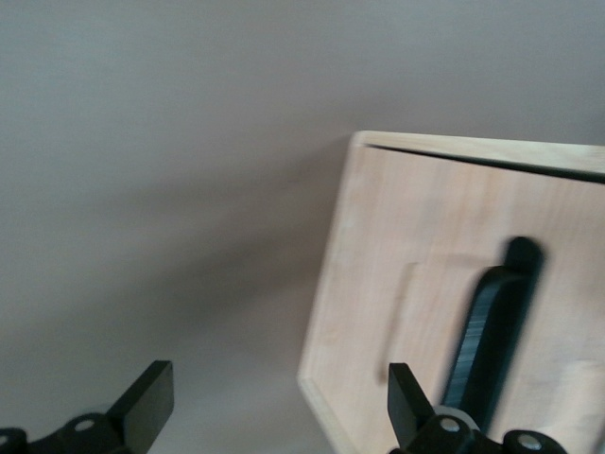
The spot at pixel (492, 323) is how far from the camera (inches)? 8.5 in.
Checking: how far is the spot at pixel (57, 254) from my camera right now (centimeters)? 34.8 cm.
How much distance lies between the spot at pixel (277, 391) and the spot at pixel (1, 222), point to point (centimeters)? 37.1 cm.
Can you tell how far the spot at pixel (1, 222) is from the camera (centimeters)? 32.3 cm.
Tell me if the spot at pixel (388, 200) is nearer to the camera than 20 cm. No.
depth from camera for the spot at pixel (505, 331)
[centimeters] 21.3 cm.
